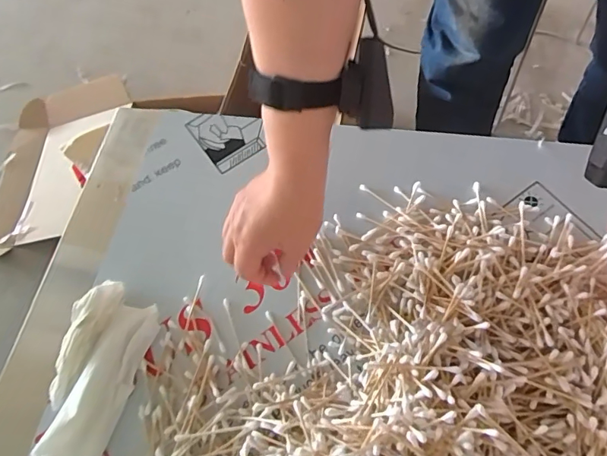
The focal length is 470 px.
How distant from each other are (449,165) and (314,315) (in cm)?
21.5

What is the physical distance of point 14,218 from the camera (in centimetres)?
109.7

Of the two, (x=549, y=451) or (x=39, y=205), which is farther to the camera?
(x=39, y=205)

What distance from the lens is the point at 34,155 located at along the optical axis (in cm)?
114.5

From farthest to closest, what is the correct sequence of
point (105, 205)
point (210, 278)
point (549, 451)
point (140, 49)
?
point (140, 49), point (105, 205), point (210, 278), point (549, 451)

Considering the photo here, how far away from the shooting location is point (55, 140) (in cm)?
115.1

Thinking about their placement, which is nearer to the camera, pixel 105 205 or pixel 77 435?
pixel 77 435

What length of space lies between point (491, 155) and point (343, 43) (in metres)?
0.25

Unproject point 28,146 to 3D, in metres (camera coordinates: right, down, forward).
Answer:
(-0.634, -0.194, 1.155)

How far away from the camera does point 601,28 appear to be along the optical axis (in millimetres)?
556

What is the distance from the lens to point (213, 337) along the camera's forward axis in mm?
478

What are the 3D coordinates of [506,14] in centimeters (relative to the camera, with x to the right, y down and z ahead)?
(23.3, -24.5, 50.3)

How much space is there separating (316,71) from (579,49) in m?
1.00

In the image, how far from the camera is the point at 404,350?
389 millimetres

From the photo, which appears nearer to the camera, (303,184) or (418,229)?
(303,184)

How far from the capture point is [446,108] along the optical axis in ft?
2.10

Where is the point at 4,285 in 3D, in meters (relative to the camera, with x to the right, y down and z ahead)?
(-0.593, 0.110, 1.022)

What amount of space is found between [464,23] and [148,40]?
0.96 metres

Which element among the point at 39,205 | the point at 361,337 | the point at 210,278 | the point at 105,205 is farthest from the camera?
the point at 39,205

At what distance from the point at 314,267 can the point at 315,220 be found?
0.09 meters

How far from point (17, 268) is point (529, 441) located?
3.288 ft

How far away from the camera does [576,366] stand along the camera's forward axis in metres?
0.39

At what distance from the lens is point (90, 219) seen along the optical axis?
547 mm
